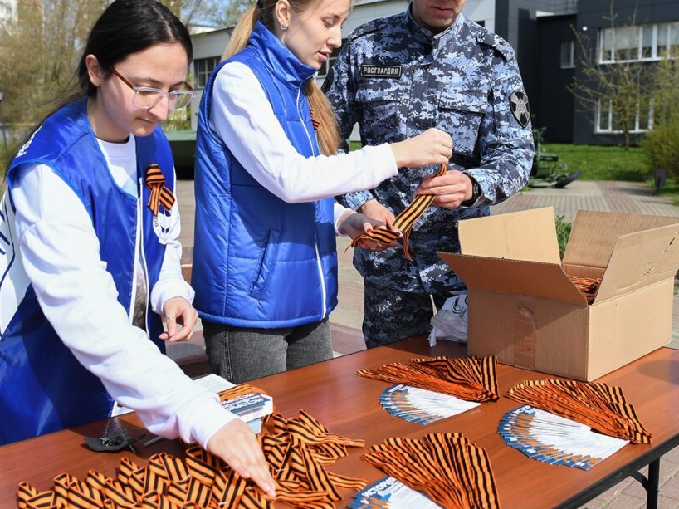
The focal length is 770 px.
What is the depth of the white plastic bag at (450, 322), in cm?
236.7
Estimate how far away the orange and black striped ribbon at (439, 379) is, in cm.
200.0
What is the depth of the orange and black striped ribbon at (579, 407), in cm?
179.8
